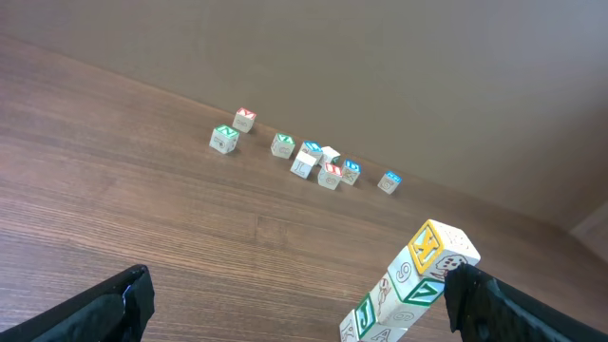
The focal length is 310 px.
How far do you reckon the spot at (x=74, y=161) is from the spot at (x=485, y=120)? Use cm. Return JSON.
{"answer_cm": 72.2}
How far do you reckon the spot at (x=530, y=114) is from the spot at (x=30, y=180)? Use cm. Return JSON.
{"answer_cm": 84.1}
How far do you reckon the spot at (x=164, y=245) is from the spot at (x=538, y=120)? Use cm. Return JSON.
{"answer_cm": 76.5}
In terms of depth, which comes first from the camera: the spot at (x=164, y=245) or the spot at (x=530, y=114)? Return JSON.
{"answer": "spot at (x=164, y=245)"}
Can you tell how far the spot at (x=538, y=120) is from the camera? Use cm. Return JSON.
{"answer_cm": 66.6}
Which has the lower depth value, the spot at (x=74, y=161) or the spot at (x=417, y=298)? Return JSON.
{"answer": "spot at (x=417, y=298)"}
